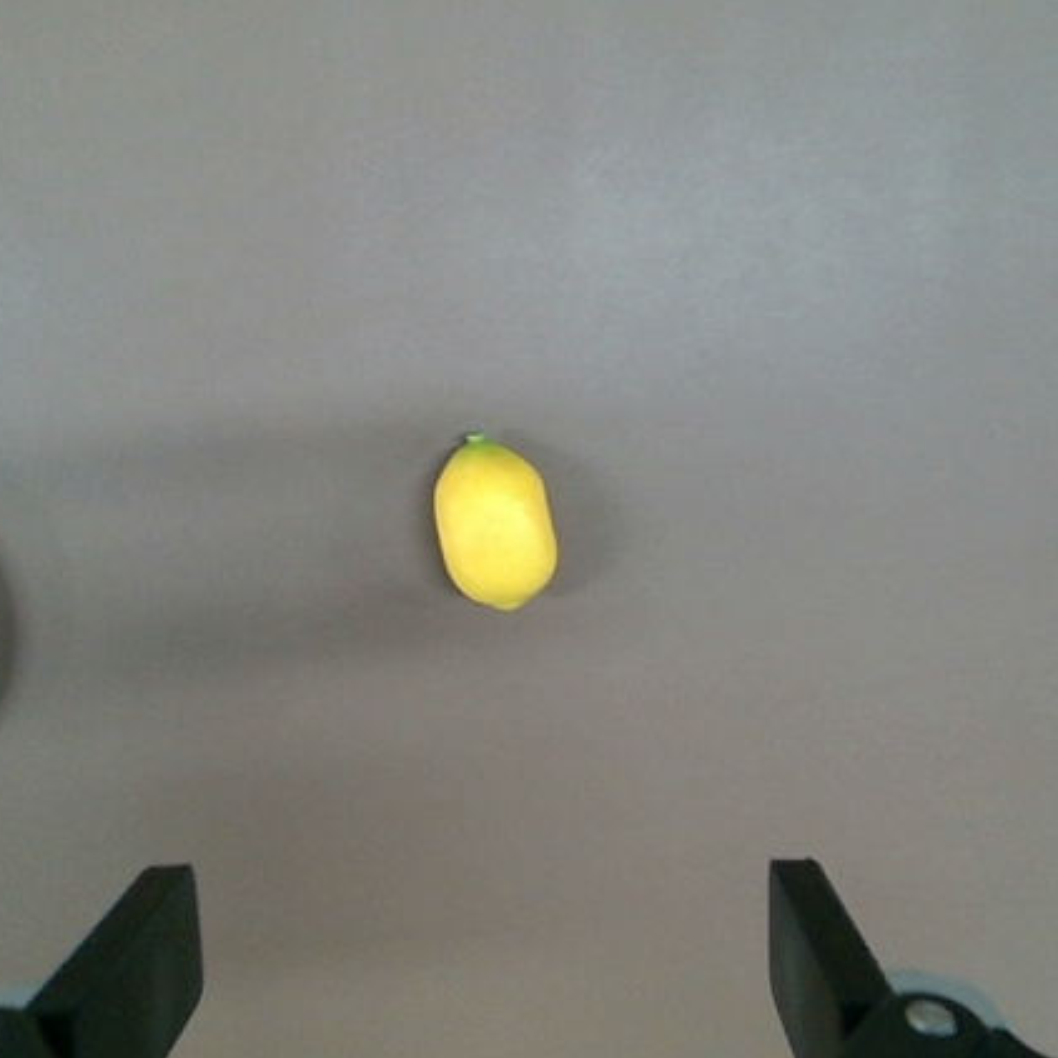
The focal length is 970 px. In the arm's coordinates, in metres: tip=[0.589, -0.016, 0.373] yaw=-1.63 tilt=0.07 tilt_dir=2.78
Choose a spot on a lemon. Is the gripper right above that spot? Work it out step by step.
Lemon: at (490, 507)
Where the gripper would land: (536, 519)
Offset right in the image ≈ -0.023 m
Offset up in the image ≈ 0.007 m
Image right, in the arm's axes = (cos(yaw), sin(yaw)) = (cos(-1.63), sin(-1.63)) = (-0.059, -0.998)
Image up, in the arm's axes = (-sin(yaw), cos(yaw)) = (0.998, -0.059)
Move = offset right * image right + offset up * image up = -0.023 * (-0.059, -0.998) + 0.007 * (0.998, -0.059) = (0.008, 0.023) m
New position = tip + move = (0.589, -0.016) + (0.008, 0.023) = (0.597, 0.007) m
Length of the move = sqrt(0.008^2 + 0.023^2) = 0.024 m
Lined up (within 0.02 m)? 0.024 >= 0.02, so no
